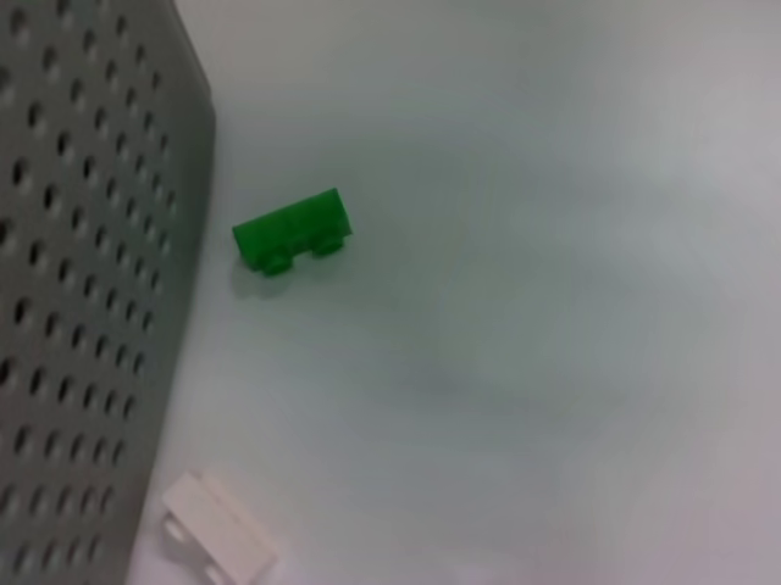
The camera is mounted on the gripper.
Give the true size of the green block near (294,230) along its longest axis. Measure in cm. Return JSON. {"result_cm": 3}
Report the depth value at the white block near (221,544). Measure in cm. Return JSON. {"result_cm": 19}
